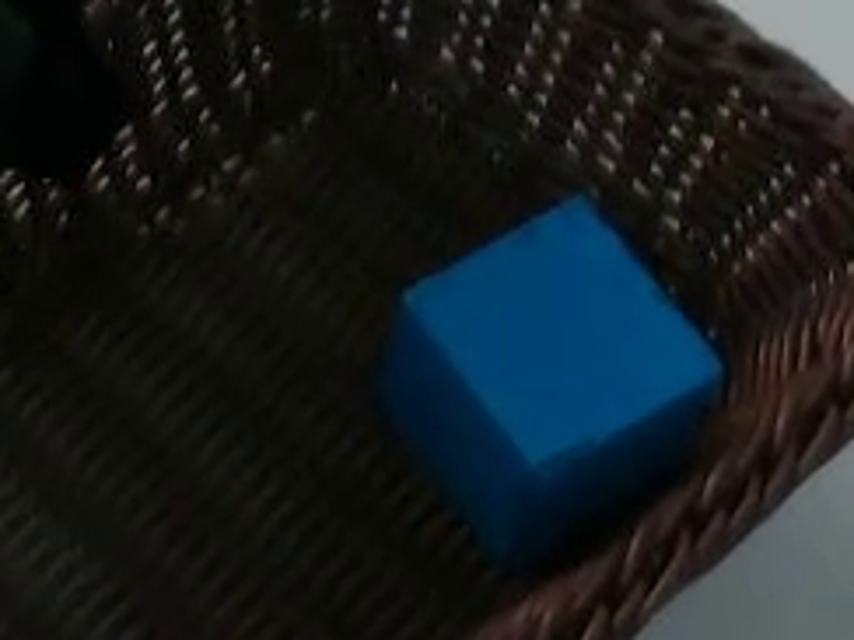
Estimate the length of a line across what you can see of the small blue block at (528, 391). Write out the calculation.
Physical span ~ 6.8 cm
Opposite edges: (425, 472), (660, 289)
Apparent span = sqrt((660 - 425)**2 + (472 - 289)**2) = 298 px
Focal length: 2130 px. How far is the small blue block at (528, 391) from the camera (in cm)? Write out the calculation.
Depth = focal length * physical span / apparent span = 2130 * 6.8 / 298 = 48.6 cm
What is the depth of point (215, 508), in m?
0.486
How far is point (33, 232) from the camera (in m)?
0.507
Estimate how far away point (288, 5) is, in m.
0.535
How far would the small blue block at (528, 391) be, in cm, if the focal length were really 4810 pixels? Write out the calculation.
Depth = focal length * physical span / apparent span = 4810 * 6.8 / 298 = 109.8 cm
